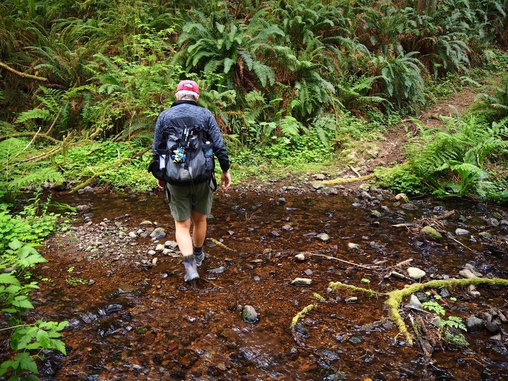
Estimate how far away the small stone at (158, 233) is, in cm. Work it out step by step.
Endpoints: (149, 234), (166, 234)
Actual size ≈ 25.0 cm
Size in pixels = 166 − 149 = 17 px
Focal length ≈ 320 px
Depth = focal length × actual size ÷ size in pixels = 320 × 25.0 ÷ 17 = 470.6 cm
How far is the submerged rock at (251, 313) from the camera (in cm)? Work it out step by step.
Endpoints: (250, 305), (250, 322)
Actual size ≈ 17.3 cm
Size in pixels = 322 − 305 = 17 px
Depth = focal length × actual size ÷ size in pixels = 320 × 17.3 ÷ 17 = 325.6 cm
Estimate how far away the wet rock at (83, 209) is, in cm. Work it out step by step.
Endpoints: (76, 209), (90, 207)
Actual size ≈ 26.8 cm
Size in pixels = √((90 − 76)² + (209 − 207)²) = 14 px
Depth = focal length × actual size ÷ size in pixels = 320 × 26.8 ÷ 14 = 612.6 cm
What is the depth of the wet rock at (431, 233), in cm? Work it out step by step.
Endpoints: (422, 227), (439, 240)
Actual size ≈ 33.1 cm
Size in pixels = √((439 − 422)² + (240 − 227)²) = 21 px
Depth = focal length × actual size ÷ size in pixels = 320 × 33.1 ÷ 21 = 504.4 cm
